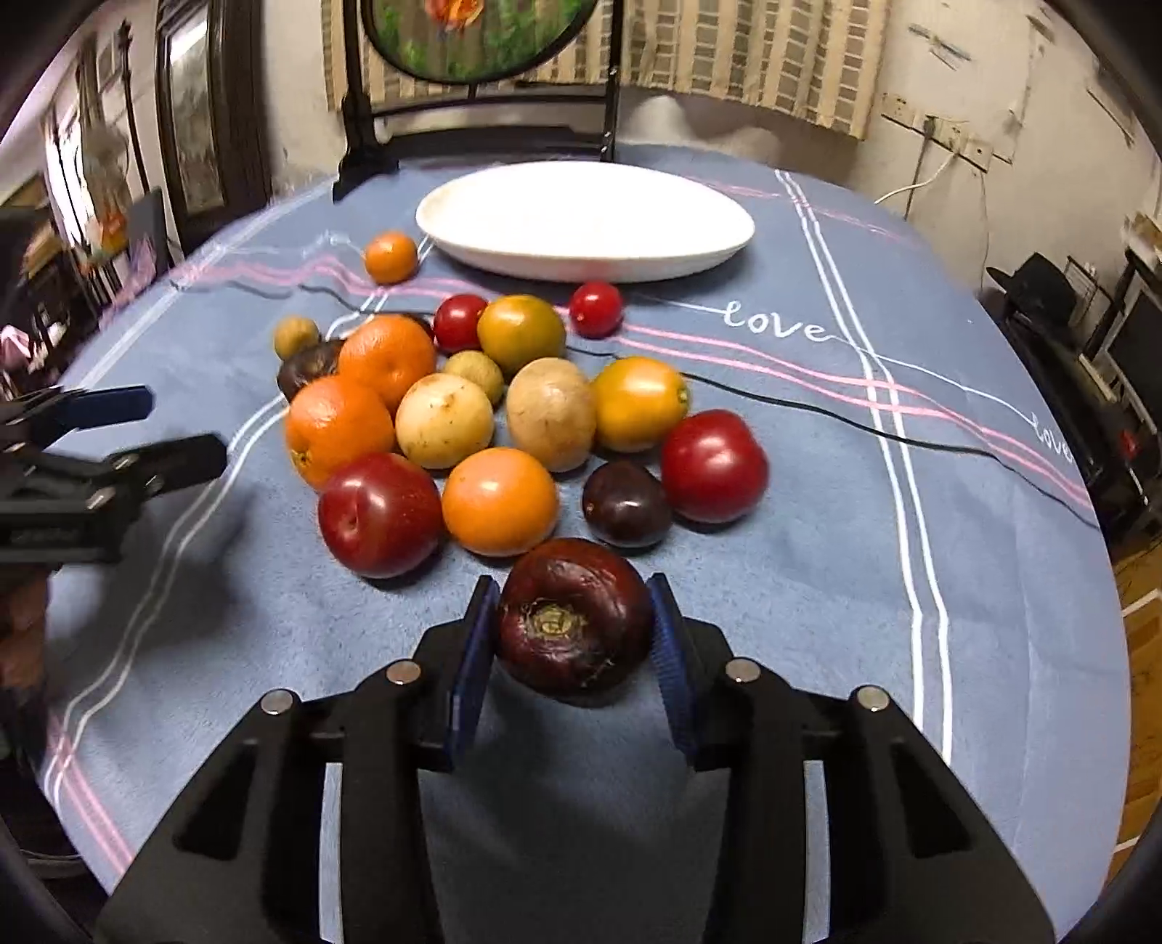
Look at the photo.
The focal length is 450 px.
**Question:** Could a parallel gripper set to 3.1 inches close around the fruit at pixel x=716, y=470? Return a boolean.
**Answer:** true

**Question:** what depth is the white plate at
A rough figure will do.
**Answer:** Maybe 13 inches.

